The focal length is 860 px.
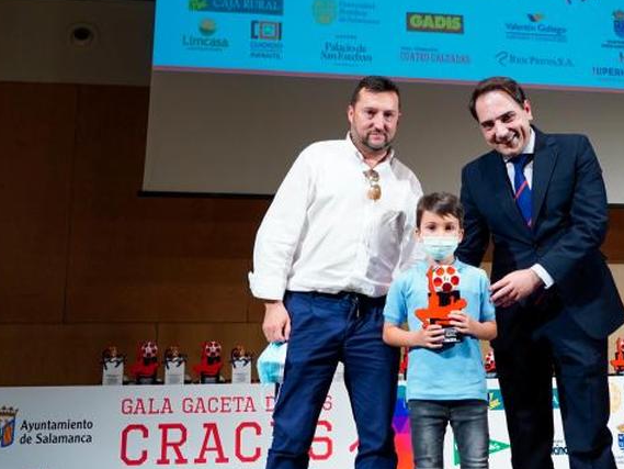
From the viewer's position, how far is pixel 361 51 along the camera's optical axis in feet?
13.8

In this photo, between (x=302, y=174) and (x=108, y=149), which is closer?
(x=302, y=174)

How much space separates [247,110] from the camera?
4.25 meters

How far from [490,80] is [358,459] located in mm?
1055

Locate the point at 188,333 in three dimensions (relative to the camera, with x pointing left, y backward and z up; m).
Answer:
(0.65, -4.74, -0.52)

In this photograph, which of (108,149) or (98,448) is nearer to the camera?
(98,448)

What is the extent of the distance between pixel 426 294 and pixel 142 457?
1915mm

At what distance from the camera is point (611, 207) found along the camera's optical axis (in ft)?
14.8

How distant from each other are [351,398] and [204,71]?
238 cm

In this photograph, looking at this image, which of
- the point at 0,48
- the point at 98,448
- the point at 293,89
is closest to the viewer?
the point at 98,448

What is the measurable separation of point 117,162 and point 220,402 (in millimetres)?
1833

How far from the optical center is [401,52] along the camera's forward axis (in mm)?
4209

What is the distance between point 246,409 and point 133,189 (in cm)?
173

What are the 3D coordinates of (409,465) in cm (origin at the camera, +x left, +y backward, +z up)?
(-41, -358, -95)

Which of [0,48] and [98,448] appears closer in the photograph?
[98,448]

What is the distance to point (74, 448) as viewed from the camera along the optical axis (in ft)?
11.8

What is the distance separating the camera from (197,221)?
485 centimetres

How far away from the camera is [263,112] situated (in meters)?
4.25

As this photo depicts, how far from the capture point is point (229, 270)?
15.8 ft

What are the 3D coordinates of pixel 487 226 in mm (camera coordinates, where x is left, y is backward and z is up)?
(-479, -2316, 21)

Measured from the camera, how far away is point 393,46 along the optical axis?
13.8 feet

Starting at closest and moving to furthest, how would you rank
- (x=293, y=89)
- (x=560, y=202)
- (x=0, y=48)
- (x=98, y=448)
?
(x=560, y=202), (x=98, y=448), (x=293, y=89), (x=0, y=48)

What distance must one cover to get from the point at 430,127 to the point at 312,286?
2193mm
